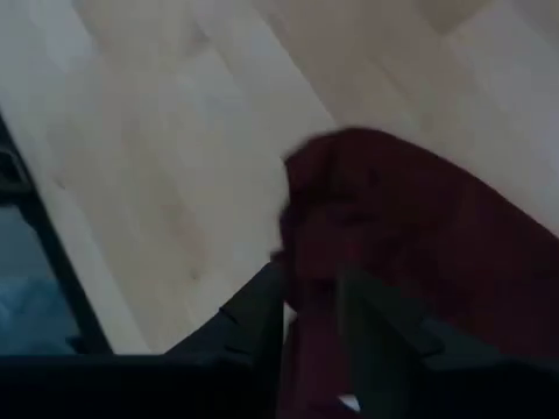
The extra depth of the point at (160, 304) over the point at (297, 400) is 5.5 cm.
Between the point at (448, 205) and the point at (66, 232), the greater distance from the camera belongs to the point at (66, 232).
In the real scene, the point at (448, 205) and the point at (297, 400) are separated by 15.5 cm, point to point.
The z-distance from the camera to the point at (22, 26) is 35.7 cm.
